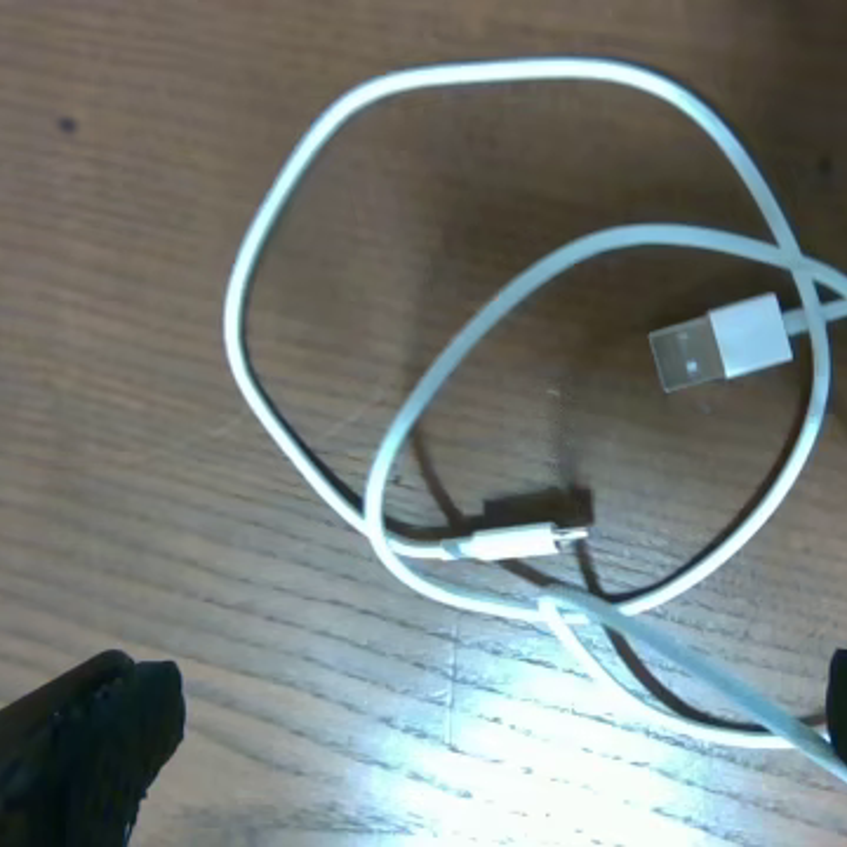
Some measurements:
Does the white USB plug @ <725, 344> appear on the left or right relative to the tool tip?
[a] right
[b] left
a

How far forward is the white USB plug @ <725, 344>, measured from the fingertips along where the gripper points?
[a] 11.1cm
[b] 7.3cm
[c] 16.7cm
[d] 4.8cm
b

